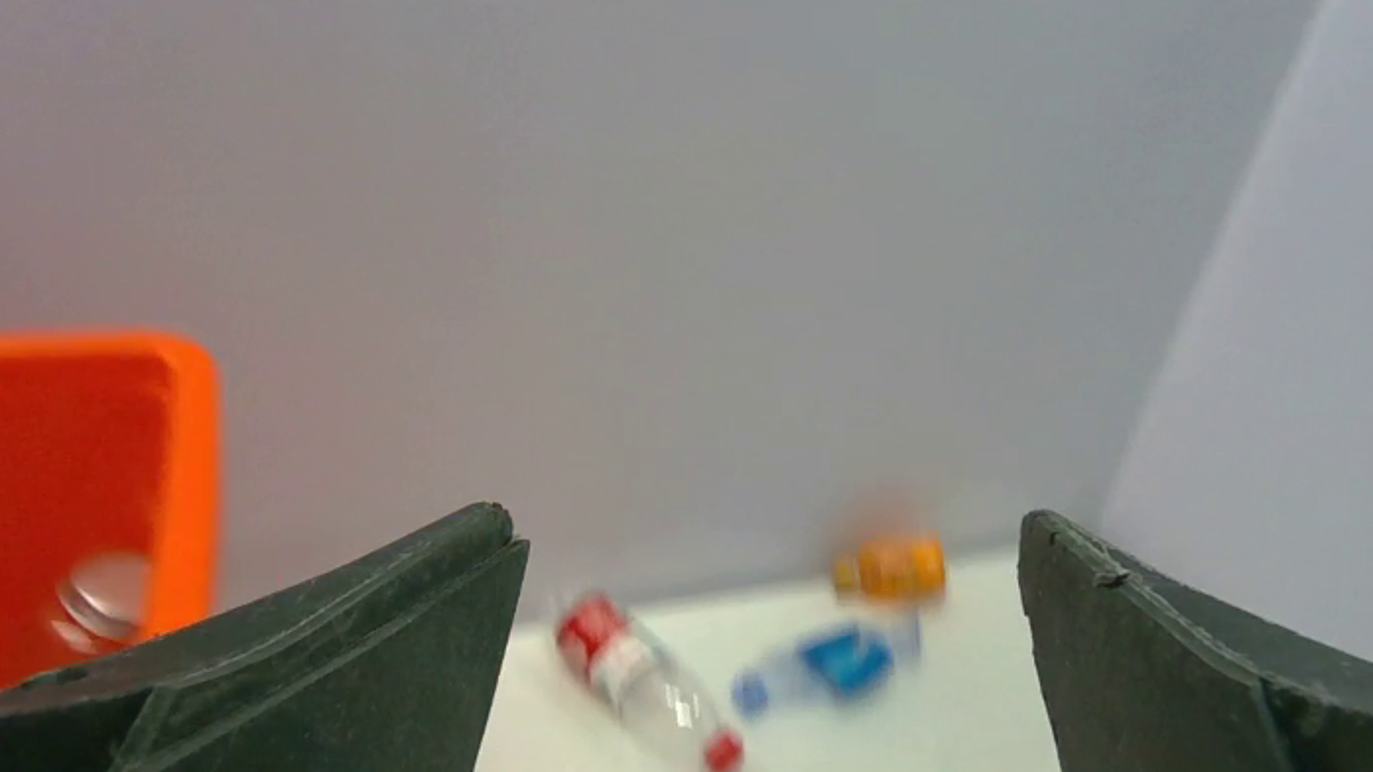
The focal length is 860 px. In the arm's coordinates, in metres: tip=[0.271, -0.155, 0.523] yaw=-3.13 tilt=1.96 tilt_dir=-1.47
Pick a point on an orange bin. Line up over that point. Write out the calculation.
Orange bin: at (87, 404)
Where the gripper would land: below the image
Gap right in the image ~ -0.319 m
Gap up in the image ~ 0.241 m
Image right, in the arm's axes = (cos(yaw), sin(yaw)) = (cos(-3.13), sin(-3.13)) = (-1.000, -0.012)
Image up, in the arm's axes = (-sin(yaw), cos(yaw)) = (0.012, -1.000)
Move = gap right * image right + gap up * image up = -0.319 * (-1.000, -0.012) + 0.241 * (0.012, -1.000) = (0.322, -0.237) m
New position = tip + move = (0.271, -0.155) + (0.322, -0.237) = (0.593, -0.392) m
Distance to move = sqrt(0.322**2 + (-0.237)**2) = 0.400 m
Lined up already (within 0.02 m)? 0.400 >= 0.02, so no
